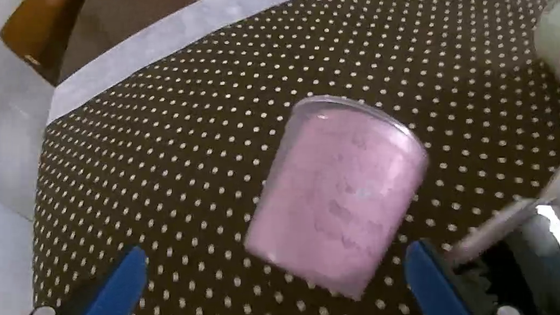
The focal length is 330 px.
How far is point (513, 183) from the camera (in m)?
0.152
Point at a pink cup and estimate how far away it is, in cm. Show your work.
Position in the image: (336, 199)
Edges: (301, 277), (372, 107)
Span in the image = √((372 − 301)² + (277 − 107)²) = 184 px
Real span ≈ 7.1 cm
Distance = focal length × real span / span in the image = 330 × 7.1 / 184 = 12.7 cm
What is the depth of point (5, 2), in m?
0.786
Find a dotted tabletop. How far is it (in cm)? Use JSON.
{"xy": [217, 126], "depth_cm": 23.0}
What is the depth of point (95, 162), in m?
0.247
